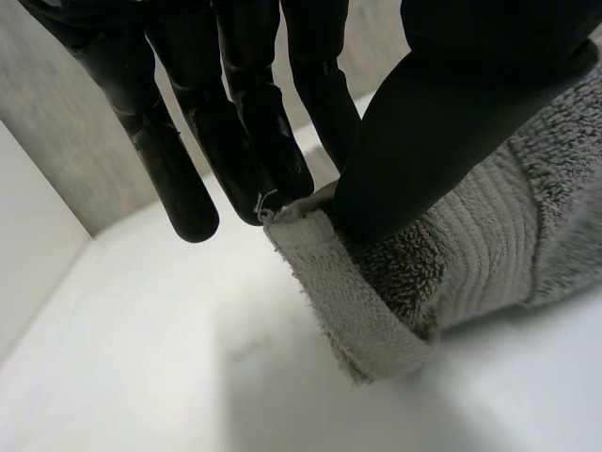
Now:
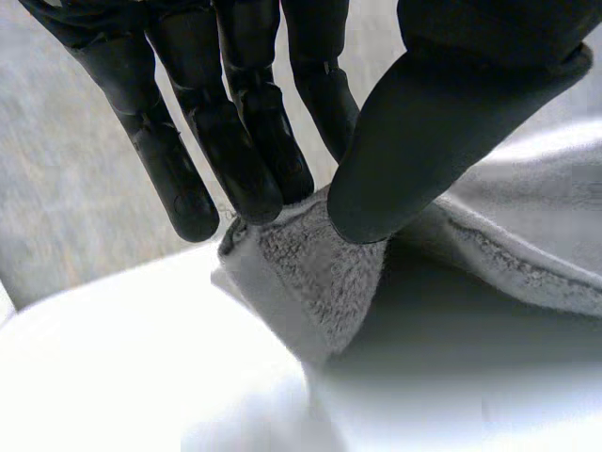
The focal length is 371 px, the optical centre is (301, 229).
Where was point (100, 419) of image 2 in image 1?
[168, 271]
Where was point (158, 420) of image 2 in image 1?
[206, 262]
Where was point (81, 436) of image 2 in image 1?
[159, 280]
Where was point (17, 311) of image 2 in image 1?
[92, 237]
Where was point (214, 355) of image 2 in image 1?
[241, 224]
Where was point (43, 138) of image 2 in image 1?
[79, 91]
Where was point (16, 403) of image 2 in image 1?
[112, 278]
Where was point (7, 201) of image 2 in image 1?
[63, 149]
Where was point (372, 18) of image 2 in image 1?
out of view
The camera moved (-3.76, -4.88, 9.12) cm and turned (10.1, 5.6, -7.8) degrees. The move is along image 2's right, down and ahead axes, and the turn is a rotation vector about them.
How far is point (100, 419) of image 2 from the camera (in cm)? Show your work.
Same point in image 1: (168, 271)
Lens distortion: small
With the camera's turn undone = (168, 271) rotated by (-10.1, -5.6, 7.8) degrees = (111, 320)
Shift in y = 320 − 419 = -99 px
Pixels from centre = 320 − 229 = 91 px
Depth = (focal length × move down − pixels from centre × move ahead) ÷ shift = (371 × (-4.88) − 91 × 9.12) ÷ (-99) = (-1810.48 − 829.92) ÷ (-99) = -2640.4 ÷ (-99) = 26.7 cm
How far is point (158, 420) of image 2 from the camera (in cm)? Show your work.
Same point in image 1: (206, 262)
Lens distortion: small
With the camera's turn undone = (206, 262) rotated by (-10.1, -5.6, 7.8) degrees = (154, 315)
Shift in y = 315 − 420 = -105 px
Pixels from centre = 315 − 229 = 86 px
Depth = (focal length × move down − pixels from centre × move ahead) ÷ shift = (371 × (-4.88) − 86 × 9.12) ÷ (-105) = (-1810.48 − 784.32) ÷ (-105) = -2594.8 ÷ (-105) = 24.7 cm
